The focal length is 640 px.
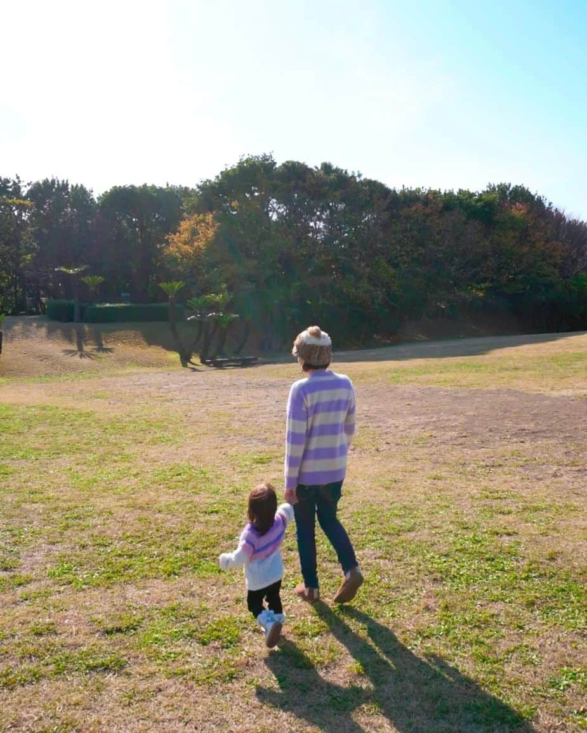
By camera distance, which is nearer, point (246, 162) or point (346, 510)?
point (346, 510)

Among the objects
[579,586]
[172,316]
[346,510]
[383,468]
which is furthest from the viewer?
[172,316]

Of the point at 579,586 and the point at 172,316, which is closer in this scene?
the point at 579,586

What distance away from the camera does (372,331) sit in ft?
106

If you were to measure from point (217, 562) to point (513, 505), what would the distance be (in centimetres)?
269

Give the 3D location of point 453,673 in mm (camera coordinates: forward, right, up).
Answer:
(3002, 748, -1435)

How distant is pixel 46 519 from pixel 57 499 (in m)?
0.60

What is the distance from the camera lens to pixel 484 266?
34.7m

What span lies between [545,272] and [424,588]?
35266 mm

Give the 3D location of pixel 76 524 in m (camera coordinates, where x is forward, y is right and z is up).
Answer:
(5.17, -1.75, -1.28)

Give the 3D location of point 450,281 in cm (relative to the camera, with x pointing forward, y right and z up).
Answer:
(3388, 827, 447)

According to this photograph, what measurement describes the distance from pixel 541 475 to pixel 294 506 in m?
3.83

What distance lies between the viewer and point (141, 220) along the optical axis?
133ft

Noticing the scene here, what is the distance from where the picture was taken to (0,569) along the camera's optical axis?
4.25 metres

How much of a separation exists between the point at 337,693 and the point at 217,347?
22340 millimetres

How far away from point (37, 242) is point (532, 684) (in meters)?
40.7

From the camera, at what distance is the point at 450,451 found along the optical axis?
25.4ft

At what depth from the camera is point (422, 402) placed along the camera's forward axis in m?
11.3

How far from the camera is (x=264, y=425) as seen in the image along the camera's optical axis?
9898mm

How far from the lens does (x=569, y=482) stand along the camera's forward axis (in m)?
6.27

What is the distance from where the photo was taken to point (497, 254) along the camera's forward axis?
3559 cm

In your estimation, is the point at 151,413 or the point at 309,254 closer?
the point at 151,413

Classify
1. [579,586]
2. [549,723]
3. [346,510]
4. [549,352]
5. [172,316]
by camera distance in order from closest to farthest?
[549,723] < [579,586] < [346,510] < [549,352] < [172,316]
